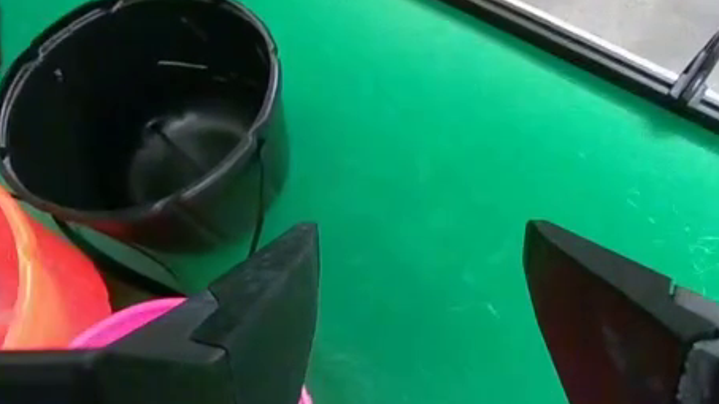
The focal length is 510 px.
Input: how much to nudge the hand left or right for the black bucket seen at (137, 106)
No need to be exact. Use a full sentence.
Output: The off-center distance of the black bucket seen at (137, 106) from the gripper centerline is 214 mm left.
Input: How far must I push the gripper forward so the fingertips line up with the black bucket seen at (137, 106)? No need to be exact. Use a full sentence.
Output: The along-axis distance from the fingertips to the black bucket seen at (137, 106) works out to 315 mm.
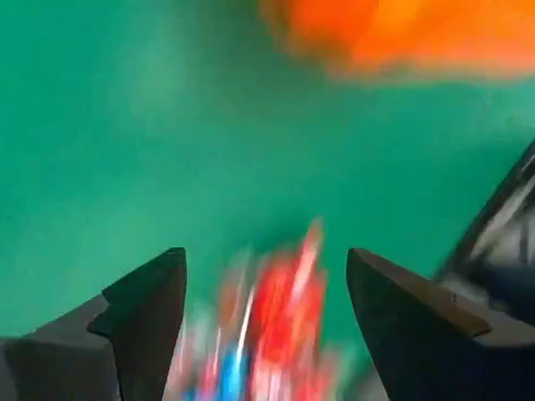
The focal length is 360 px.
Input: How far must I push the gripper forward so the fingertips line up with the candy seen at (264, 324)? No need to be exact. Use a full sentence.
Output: The along-axis distance from the fingertips to the candy seen at (264, 324) works out to 141 mm.
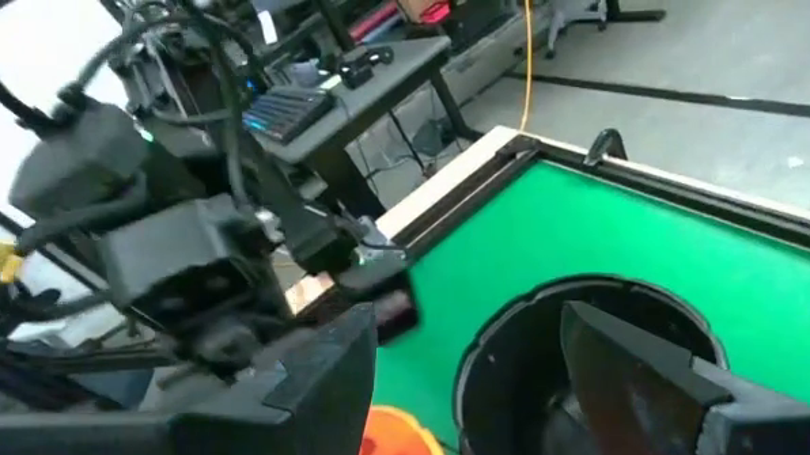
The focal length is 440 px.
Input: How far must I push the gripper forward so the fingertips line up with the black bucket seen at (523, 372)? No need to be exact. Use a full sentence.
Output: The along-axis distance from the fingertips to the black bucket seen at (523, 372) works out to 228 mm.
